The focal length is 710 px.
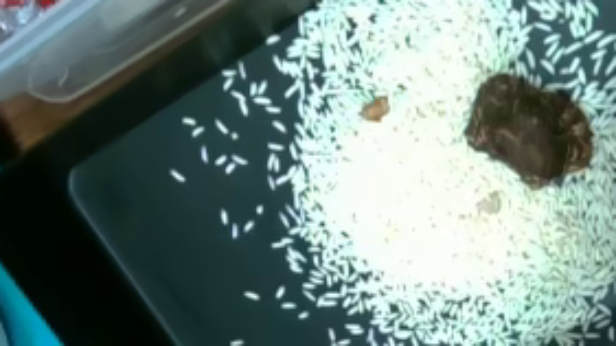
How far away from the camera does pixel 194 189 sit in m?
0.31

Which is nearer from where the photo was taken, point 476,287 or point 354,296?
point 476,287

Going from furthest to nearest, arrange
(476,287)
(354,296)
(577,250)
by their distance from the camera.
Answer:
(354,296)
(476,287)
(577,250)

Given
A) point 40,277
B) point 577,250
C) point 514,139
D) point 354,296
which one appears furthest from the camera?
point 40,277

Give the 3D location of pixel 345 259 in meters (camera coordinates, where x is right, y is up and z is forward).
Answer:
(0.016, -0.035, 0.289)

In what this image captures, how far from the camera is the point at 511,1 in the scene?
230 millimetres

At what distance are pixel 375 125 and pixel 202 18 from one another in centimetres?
7.4

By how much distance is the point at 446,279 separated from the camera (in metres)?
0.27

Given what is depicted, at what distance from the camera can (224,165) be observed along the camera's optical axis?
0.30 m

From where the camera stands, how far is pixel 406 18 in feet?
0.81

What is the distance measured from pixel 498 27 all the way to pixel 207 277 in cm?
16.7

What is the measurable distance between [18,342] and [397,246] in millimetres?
220

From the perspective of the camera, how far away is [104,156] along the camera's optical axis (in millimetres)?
321

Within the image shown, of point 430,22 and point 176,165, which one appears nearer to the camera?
point 430,22

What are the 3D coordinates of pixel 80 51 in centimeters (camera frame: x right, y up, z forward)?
(-8.3, 4.4, 29.2)

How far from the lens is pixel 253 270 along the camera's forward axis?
31.0 centimetres

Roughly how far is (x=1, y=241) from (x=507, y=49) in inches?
8.38

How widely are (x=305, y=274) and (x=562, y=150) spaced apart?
0.12 meters

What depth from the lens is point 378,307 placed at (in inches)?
11.43

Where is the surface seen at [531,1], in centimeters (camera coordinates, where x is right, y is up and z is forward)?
(7.3, 5.6, 22.8)

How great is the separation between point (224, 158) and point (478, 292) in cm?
11.4

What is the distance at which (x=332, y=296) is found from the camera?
0.30 m

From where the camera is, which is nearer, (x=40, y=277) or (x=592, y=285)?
(x=592, y=285)
